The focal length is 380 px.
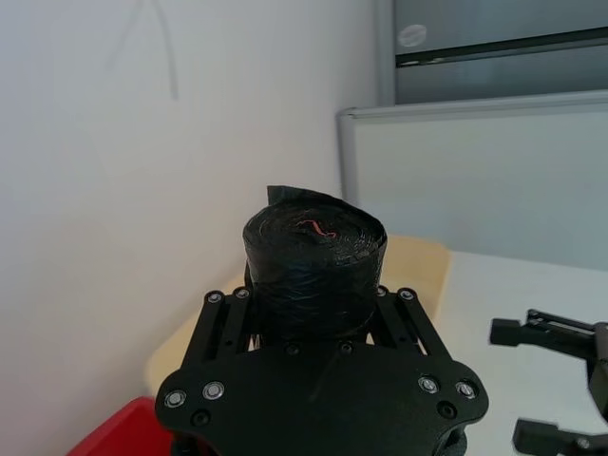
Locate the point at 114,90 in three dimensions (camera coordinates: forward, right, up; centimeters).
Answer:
(36.7, -18.8, 14.0)

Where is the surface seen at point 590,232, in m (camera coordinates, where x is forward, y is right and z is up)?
(0.708, 0.546, 0.000)

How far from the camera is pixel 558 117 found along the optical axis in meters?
0.655

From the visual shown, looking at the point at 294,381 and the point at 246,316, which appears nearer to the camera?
the point at 294,381

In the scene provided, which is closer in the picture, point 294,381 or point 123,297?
point 294,381

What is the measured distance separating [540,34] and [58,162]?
101.9 centimetres

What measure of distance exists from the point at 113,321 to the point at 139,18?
0.316m

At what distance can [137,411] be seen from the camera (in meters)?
0.318

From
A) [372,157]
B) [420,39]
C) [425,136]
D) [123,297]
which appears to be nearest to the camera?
[123,297]

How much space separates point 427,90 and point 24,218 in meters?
0.998

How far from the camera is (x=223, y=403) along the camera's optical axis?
9.8cm

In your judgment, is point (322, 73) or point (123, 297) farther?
point (322, 73)

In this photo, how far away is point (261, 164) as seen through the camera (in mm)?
599

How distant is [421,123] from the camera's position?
2.517 feet

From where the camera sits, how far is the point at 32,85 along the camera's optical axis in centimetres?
30.5

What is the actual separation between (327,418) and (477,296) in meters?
0.489

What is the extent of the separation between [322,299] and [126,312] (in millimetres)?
351

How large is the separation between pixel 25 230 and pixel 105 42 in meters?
0.191

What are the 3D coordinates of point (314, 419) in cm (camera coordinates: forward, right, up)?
(9.4, 0.3, -4.7)

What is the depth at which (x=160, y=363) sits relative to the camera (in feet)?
1.195

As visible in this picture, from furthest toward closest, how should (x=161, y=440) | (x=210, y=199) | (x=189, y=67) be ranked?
1. (x=210, y=199)
2. (x=189, y=67)
3. (x=161, y=440)

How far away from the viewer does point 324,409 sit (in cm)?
9.6

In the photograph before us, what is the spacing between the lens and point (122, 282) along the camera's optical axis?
39.6cm
